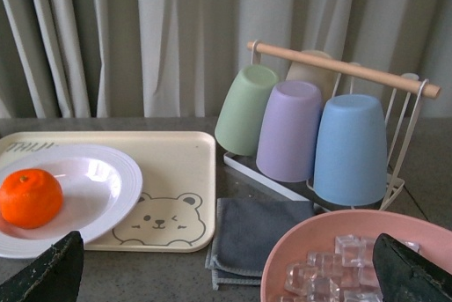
Question: Can you see the plate? (yes/no)
Answer: yes

Question: What is the separation between the fingertips and the orange @ (29, 198)? Give it in metres. Round it.
Answer: about 0.36 m

